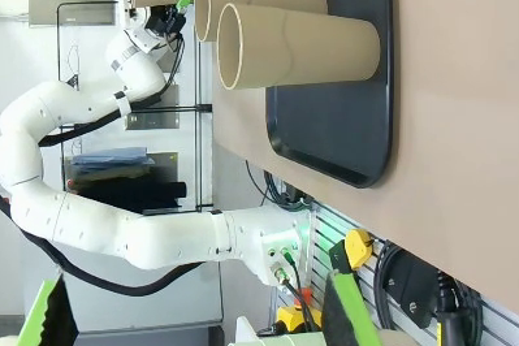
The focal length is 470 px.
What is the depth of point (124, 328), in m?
4.495
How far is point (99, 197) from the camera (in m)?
4.074
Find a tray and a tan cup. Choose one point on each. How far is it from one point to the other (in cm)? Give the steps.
Tray: pixel (328, 126), depth ≈ 58.6 cm
Tan cup: pixel (269, 46), depth ≈ 42.5 cm
Difference across the image ≈ 12.1 cm
Depth difference = 58.6 − 42.5 = 16.1 cm
Distance = √(difference across the image² + depth difference²) = √(12.1² + 16.1²) = 20.1 cm
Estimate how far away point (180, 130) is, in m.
4.273
